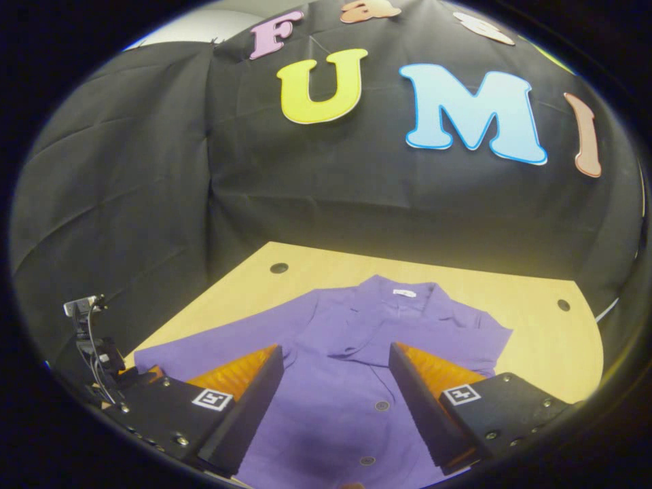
How far off is point (x=390, y=214) from whoever took this picture? Measure in cm. Tell me briefly. -> Point (x=390, y=214) sits about 55 centimetres away.
Check: point (x=443, y=153) nearer than 21 centimetres to camera? (Y/N) -> N
Relative to the camera, is point (x=322, y=250) farther off than point (x=382, y=191)? (Y/N) -> Y
Can you tell if point (x=392, y=255) is closer to the camera than point (x=399, y=282)? (Y/N) -> N
Point (x=399, y=99) from point (x=399, y=282), distance? Measure in cm. Tell me briefly. -> The distance is about 52 centimetres.
Estimate the camera's range to point (x=399, y=99). Measure in cm. Tell me briefly. -> Roughly 40 centimetres.
